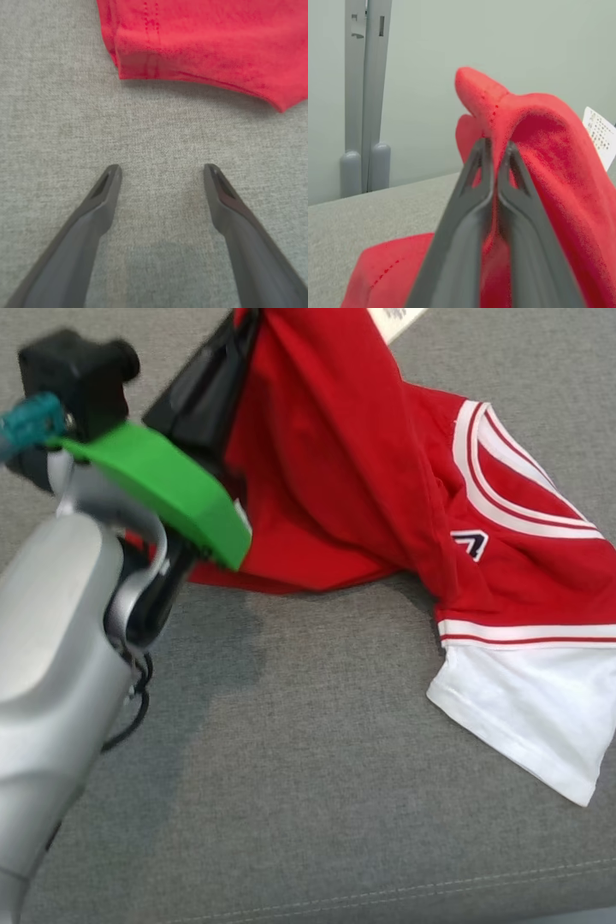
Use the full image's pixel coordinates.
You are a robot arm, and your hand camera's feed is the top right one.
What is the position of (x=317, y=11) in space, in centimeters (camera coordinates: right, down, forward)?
(-21.1, -20.8, 44.8)

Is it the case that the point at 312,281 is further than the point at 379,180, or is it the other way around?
the point at 379,180

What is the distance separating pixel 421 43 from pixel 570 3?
0.382 m

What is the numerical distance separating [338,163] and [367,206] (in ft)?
0.980

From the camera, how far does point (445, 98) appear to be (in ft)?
2.169

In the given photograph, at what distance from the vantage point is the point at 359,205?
0.342m

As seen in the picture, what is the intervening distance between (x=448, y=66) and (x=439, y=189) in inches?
12.74

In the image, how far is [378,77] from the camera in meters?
0.557

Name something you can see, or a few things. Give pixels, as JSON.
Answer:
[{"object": "red garment", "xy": [574, 194]}]

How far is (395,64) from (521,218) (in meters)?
0.543

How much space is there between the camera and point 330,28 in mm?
469

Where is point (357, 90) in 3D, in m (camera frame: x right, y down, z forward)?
(-0.182, -0.113, 0.547)

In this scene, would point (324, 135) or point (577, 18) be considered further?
point (577, 18)

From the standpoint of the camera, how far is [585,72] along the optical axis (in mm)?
849

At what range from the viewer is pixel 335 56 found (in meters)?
0.496

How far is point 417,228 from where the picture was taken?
31.6 centimetres

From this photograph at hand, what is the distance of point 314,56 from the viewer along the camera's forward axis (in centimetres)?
48.0

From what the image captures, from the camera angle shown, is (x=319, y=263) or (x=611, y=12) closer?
(x=319, y=263)
